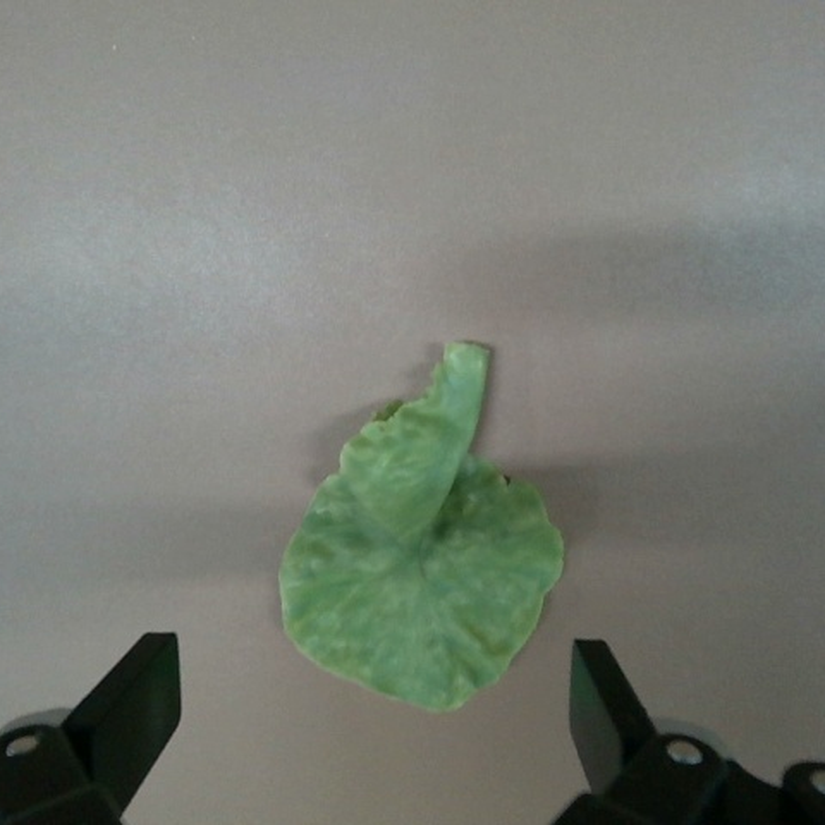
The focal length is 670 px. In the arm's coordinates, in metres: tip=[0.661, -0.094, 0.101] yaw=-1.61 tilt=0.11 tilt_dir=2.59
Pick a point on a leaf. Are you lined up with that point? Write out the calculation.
Leaf: pixel (423, 569)
Going straight down, the gripper lands at: (402, 545)
Offset right in the image ≈ 0.008 m
Offset up in the image ≈ -0.016 m
Image right, in the arm's axes = (cos(yaw), sin(yaw)) = (cos(-1.61), sin(-1.61)) = (-0.039, -0.999)
Image up, in the arm's axes = (-sin(yaw), cos(yaw)) = (0.999, -0.039)
Move = offset right * image right + offset up * image up = 0.008 * (-0.039, -0.999) + (-0.016) * (0.999, -0.039) = (-0.016, -0.007) m
Goal = tip + move = (0.661, -0.094) + (-0.016, -0.007) = (0.645, -0.101) m
Distance to move = sqrt((-0.016)^2 + (-0.007)^2) = 0.017 m
Lined up (within 0.02 m)? 0.017 < 0.02, so yes
